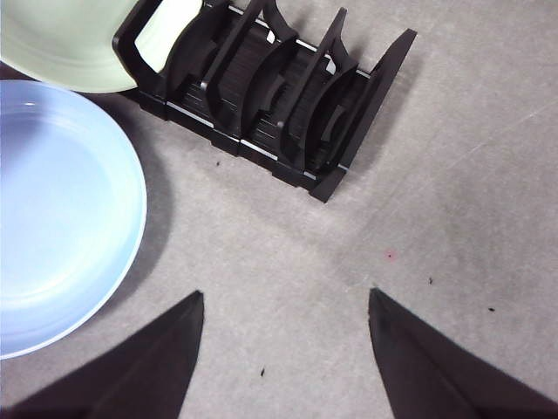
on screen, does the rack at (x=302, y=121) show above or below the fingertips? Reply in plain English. The rack at (x=302, y=121) appears above the fingertips in the photo.
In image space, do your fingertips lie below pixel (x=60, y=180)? Yes.
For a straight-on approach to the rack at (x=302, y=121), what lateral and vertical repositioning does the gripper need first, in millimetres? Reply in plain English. Move 13 mm right and 22 mm up.
